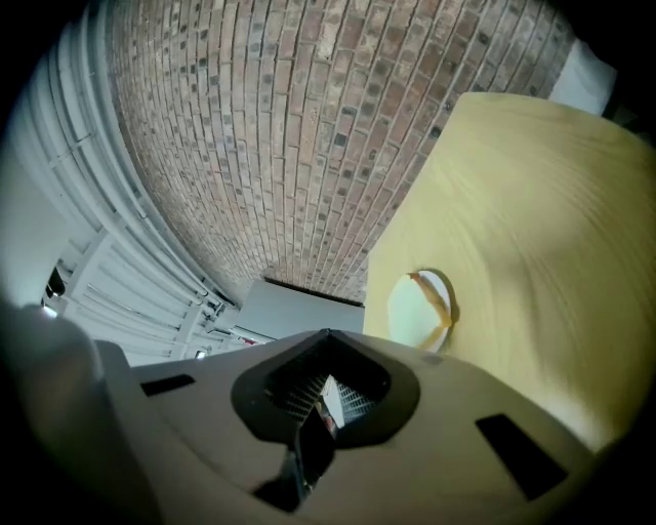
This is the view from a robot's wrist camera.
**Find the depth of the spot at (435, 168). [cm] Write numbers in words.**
Twenty-nine centimetres

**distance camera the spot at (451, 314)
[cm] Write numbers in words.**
Eighteen centimetres

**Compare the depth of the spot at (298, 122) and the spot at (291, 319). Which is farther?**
The spot at (291, 319)

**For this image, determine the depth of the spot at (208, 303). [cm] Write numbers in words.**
Two hundred twenty-eight centimetres

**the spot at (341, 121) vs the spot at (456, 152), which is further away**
The spot at (341, 121)

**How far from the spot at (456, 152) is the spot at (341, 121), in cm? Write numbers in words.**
Forty centimetres

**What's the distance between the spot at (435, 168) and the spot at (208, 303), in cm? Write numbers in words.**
Three hundred twenty-six centimetres

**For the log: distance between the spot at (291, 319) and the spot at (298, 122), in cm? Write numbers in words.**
One hundred forty-five centimetres

